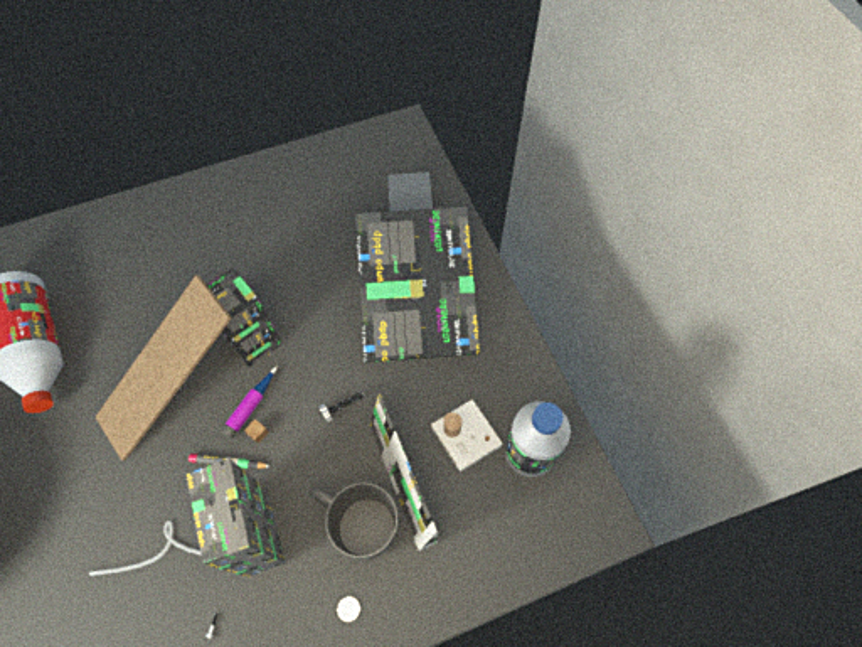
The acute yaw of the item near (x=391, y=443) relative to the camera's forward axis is 22 deg.
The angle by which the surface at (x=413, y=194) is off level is 0 deg.
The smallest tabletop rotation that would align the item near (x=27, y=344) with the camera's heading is 25 deg.
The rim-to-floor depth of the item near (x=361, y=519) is 2.2 inches.
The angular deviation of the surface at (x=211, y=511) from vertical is 90 deg.
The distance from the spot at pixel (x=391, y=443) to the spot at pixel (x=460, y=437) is 3.7 inches.
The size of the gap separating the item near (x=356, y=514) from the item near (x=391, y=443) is 0.5 inches.
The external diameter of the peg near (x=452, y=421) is 0.9 inches.
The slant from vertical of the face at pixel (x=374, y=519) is 90 deg.
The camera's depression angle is 63 deg.
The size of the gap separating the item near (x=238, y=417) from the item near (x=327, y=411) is 2.8 inches.
